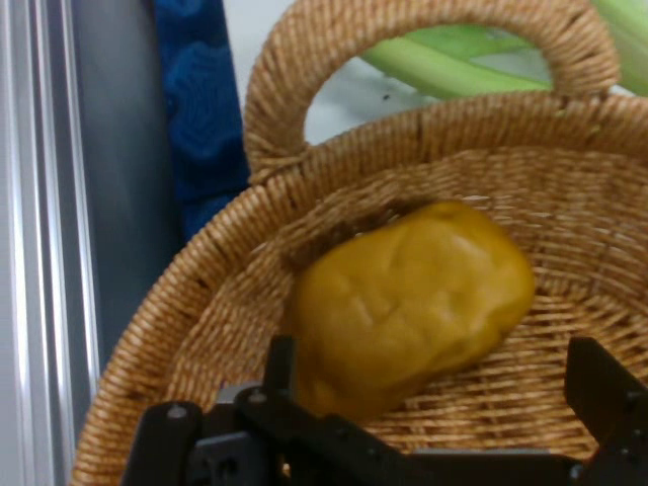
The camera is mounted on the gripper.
[request] Tell me: the spot at pixel (x=496, y=236) or the spot at pixel (x=203, y=26), which is nearer the camera?
a) the spot at pixel (x=496, y=236)
b) the spot at pixel (x=203, y=26)
[reply] a) the spot at pixel (x=496, y=236)
[request] How far is the spot at pixel (x=195, y=118) from where the picture was taken?
a) 316.8 centimetres
b) 145.8 centimetres
c) 67.1 centimetres
[reply] c) 67.1 centimetres
[request] I want to know how far the spot at pixel (x=381, y=167) is from the spot at pixel (x=15, y=223).
a) 33.3 centimetres
b) 19.0 centimetres
[reply] a) 33.3 centimetres
[request] Seen from the camera, which is farther off, the spot at pixel (x=15, y=223) or the spot at pixel (x=486, y=57)?
a) the spot at pixel (x=486, y=57)
b) the spot at pixel (x=15, y=223)
[reply] b) the spot at pixel (x=15, y=223)
[request] From this vantage point, how far off is the spot at pixel (x=381, y=167)?
a) 10.5 centimetres
b) 20.8 centimetres
[reply] b) 20.8 centimetres
[request] Give an estimate of the distance between the spot at pixel (x=486, y=57) and the spot at pixel (x=479, y=419).
a) 98.9 centimetres
b) 29.5 centimetres
c) 16.1 centimetres
d) 54.0 centimetres
[reply] c) 16.1 centimetres
[request] Compute the norm of the vector from the spot at pixel (x=195, y=118) to the spot at pixel (x=496, y=236).
a) 7.5 centimetres
b) 52.3 centimetres
c) 27.4 centimetres
d) 14.4 centimetres
[reply] b) 52.3 centimetres
[request] Tell me the distance from the viewpoint to the spot at pixel (x=479, y=419).
a) 23.4 centimetres
b) 7.6 centimetres
c) 4.4 centimetres
d) 13.4 centimetres
[reply] a) 23.4 centimetres
